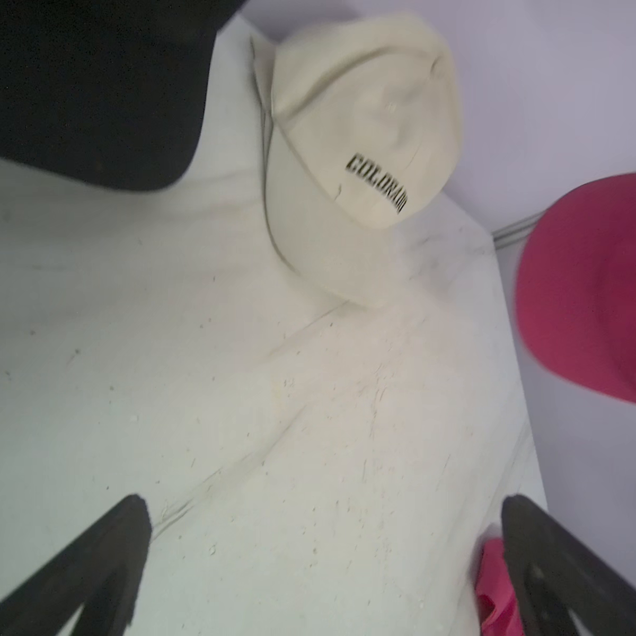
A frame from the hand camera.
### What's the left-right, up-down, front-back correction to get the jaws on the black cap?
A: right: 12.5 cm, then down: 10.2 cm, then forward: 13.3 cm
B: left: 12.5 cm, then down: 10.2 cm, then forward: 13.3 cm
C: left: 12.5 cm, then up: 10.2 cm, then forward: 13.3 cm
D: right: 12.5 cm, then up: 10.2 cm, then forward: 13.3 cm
C

